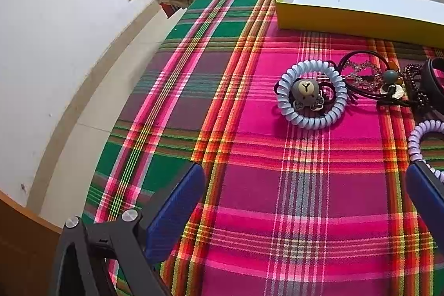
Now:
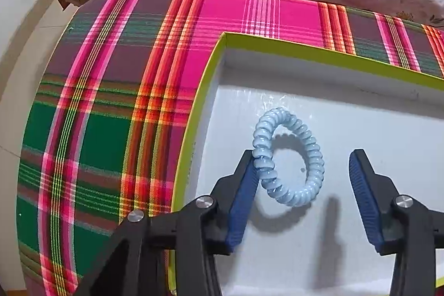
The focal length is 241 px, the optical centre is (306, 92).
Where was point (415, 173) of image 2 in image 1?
[401, 9]
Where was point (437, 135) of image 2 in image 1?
[418, 2]
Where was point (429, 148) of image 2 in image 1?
[412, 4]
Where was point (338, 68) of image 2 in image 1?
out of view
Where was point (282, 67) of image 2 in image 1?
out of view
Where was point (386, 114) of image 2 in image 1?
out of view
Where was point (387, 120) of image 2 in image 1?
out of view
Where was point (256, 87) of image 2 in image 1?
out of view
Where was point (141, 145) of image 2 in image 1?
out of view
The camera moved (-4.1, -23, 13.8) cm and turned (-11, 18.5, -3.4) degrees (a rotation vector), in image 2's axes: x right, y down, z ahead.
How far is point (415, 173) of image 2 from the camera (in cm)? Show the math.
Match in image 1: (401, 9)
Lens distortion: too large to triangulate
Estimated depth ≈ 16.3 cm
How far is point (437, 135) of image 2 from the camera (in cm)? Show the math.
Match in image 1: (418, 2)
Lens distortion: too large to triangulate
Estimated depth ≈ 18.8 cm
